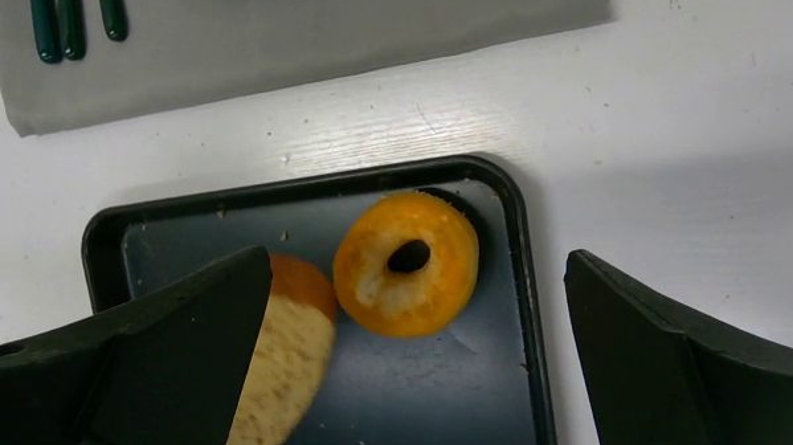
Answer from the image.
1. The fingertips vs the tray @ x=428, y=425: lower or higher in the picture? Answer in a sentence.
In the picture, the fingertips appear higher than the tray @ x=428, y=425.
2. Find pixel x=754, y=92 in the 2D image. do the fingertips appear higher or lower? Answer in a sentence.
In the 2D image, the fingertips appear lower than pixel x=754, y=92.
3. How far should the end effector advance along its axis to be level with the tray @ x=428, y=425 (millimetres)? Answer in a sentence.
Moving straight along its axis, the tool tip reaches the level of the tray after 26 mm.
